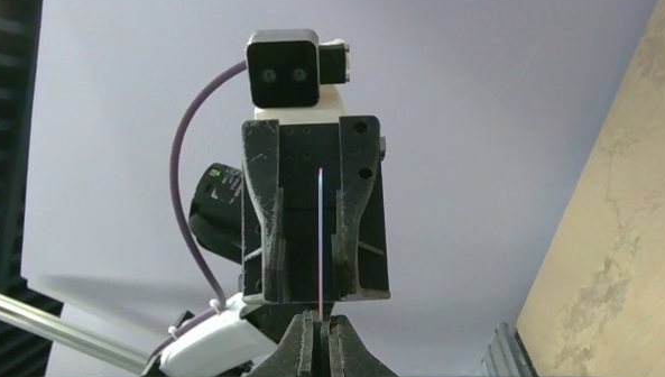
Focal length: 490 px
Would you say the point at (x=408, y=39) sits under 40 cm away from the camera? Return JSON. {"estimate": false}
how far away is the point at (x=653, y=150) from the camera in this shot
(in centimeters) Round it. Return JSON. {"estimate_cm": 51}
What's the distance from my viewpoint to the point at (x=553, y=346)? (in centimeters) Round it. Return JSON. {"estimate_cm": 58}
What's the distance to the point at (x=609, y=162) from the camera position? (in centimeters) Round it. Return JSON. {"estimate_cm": 61}
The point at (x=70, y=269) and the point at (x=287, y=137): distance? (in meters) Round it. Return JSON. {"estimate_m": 0.82}
